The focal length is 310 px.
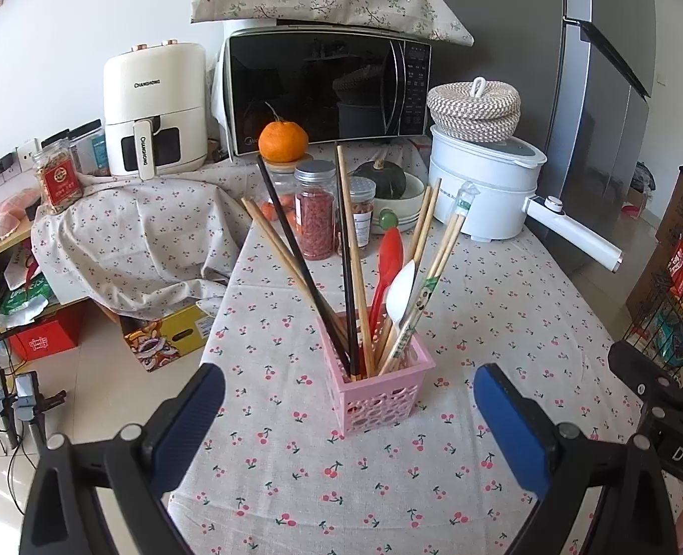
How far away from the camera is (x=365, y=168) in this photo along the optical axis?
20.46 inches

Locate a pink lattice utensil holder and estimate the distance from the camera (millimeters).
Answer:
(377, 392), 216 millimeters

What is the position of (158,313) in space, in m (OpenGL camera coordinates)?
(-0.415, -0.080, -0.606)

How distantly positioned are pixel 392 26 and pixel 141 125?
1.687 feet

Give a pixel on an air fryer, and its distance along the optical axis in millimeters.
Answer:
(154, 112), 444 millimeters

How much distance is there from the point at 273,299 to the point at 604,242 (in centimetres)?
53.1

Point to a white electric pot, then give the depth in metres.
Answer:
[486, 187], 0.457 metres

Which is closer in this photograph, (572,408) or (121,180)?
(572,408)

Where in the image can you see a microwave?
(326, 92)

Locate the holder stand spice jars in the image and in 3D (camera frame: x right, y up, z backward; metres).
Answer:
[316,212], at (-0.035, 0.091, -0.425)

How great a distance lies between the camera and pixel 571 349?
13.04 inches

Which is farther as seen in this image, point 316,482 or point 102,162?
point 102,162

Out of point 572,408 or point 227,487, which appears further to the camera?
point 572,408

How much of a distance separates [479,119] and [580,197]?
45.2 cm

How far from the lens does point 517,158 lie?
406mm

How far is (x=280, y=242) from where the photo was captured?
22.1 cm

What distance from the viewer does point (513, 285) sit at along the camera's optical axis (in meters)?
0.440

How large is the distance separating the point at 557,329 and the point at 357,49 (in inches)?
24.26

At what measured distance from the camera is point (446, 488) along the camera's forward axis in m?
0.217

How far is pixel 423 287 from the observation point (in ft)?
0.758

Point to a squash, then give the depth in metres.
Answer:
[387,187], 0.499 metres

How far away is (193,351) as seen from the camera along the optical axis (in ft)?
2.272

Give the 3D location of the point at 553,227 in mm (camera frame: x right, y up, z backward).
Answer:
(365, 88, -433)
